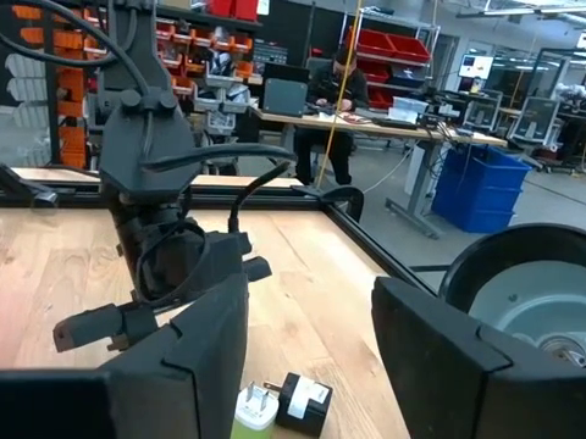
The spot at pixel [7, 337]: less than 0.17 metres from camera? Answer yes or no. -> No.
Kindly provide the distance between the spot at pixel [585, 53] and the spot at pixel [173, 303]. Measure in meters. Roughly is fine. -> 6.3
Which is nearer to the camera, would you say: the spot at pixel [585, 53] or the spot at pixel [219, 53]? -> spot at pixel [219, 53]
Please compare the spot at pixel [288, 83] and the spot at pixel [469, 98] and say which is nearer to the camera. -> spot at pixel [288, 83]
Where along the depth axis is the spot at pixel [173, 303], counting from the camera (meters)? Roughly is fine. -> 0.3
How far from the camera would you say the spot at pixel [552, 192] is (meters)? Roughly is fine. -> 4.3
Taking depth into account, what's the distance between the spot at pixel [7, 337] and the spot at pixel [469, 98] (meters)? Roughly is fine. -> 5.3
